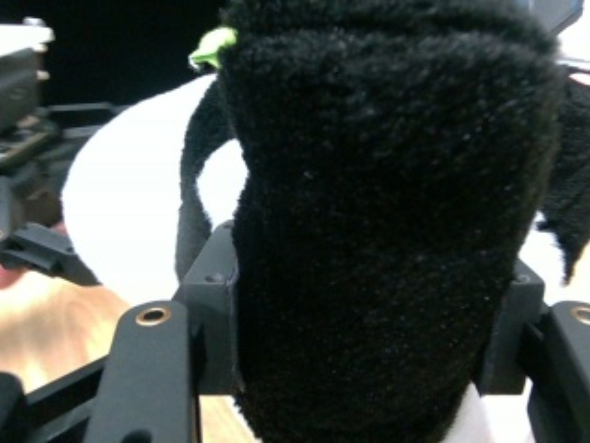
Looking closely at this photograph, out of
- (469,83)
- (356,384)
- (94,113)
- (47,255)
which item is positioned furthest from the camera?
(94,113)

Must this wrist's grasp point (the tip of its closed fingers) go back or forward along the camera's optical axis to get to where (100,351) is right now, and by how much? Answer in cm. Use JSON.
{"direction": "forward", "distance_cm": 19.6}

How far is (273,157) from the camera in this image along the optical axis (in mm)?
56

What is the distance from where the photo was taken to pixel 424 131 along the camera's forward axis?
48 mm

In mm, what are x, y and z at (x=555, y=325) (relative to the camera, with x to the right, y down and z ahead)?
(42, 17, 62)

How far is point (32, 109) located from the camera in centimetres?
22.4

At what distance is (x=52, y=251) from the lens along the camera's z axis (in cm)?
18.2

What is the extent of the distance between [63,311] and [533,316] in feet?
1.235

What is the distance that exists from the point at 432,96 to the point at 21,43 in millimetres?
226

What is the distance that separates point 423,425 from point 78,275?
0.165m

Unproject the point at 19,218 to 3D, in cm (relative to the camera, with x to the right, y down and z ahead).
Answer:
(-13.4, -0.1, 20.0)

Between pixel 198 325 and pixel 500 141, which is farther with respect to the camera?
pixel 198 325

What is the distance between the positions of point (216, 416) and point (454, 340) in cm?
21.5

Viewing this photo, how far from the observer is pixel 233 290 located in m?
0.073

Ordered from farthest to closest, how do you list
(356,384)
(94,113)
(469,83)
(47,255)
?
(94,113) → (47,255) → (356,384) → (469,83)

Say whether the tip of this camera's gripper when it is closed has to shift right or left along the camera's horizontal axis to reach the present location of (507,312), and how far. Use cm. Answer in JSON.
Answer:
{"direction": "right", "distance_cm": 2.5}

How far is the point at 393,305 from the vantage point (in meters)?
0.061

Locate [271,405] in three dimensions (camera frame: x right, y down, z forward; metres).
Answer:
(-0.005, 0.037, 0.080)

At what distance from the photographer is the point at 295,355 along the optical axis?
72 millimetres

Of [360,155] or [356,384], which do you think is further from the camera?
[356,384]

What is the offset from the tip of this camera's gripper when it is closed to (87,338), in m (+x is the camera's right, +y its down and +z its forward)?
(-0.177, 0.086, 0.209)

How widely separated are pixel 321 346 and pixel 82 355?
0.304m

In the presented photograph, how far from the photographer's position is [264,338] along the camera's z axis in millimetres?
74

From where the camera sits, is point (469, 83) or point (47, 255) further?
point (47, 255)

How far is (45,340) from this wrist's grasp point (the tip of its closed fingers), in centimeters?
32.3

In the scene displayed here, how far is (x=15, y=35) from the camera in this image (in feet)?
0.657

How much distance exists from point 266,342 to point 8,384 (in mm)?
38
